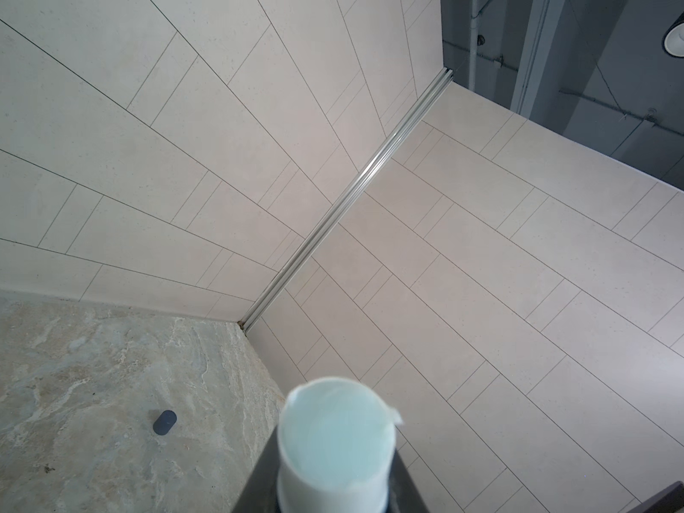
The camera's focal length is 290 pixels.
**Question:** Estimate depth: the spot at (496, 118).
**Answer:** 83.3 centimetres.

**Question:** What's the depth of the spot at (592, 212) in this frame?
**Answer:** 70.1 centimetres.

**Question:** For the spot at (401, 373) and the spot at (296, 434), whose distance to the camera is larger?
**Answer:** The spot at (401, 373).

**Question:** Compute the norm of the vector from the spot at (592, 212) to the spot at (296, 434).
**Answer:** 87.6 centimetres.

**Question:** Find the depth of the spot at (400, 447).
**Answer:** 68.9 centimetres.

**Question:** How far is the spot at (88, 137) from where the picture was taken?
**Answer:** 41.3 centimetres.

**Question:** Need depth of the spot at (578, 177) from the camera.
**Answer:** 73.0 centimetres.

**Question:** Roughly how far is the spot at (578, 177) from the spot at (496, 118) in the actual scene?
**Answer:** 24.7 centimetres.

